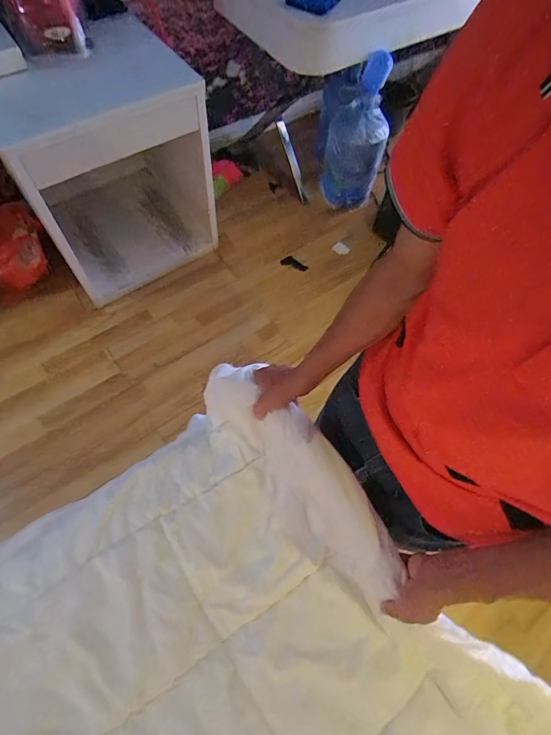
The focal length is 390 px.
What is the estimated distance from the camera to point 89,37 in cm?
116.7

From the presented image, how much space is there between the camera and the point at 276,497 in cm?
73.1

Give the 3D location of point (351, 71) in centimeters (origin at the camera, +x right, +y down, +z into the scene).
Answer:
(30.2, -116.9, 150.8)

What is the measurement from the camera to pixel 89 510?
0.739m

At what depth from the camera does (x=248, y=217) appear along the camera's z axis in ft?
5.920

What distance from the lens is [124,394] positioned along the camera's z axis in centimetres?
140.5

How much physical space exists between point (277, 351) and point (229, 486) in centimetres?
90.3

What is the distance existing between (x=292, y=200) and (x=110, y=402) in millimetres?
1244

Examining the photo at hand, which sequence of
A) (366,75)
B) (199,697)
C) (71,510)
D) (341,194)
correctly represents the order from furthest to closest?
(341,194) → (366,75) → (71,510) → (199,697)

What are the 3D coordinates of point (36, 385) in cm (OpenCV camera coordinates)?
(-85.6, 6.2, 138.3)

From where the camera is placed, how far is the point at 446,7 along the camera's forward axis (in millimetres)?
1456

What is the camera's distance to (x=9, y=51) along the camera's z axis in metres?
1.034

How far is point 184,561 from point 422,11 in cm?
198.1

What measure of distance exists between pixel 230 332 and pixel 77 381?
23.69 inches

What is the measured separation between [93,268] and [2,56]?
2.276ft

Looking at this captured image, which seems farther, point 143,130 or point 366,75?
point 366,75

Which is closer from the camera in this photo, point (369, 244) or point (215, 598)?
point (215, 598)

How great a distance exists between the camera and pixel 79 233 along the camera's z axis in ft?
4.769

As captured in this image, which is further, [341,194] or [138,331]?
[341,194]

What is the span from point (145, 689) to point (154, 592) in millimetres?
135

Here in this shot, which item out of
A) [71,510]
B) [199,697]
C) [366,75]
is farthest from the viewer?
[366,75]

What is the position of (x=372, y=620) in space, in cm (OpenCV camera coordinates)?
(17.3, 44.8, 68.9)

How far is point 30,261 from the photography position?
1.444 m
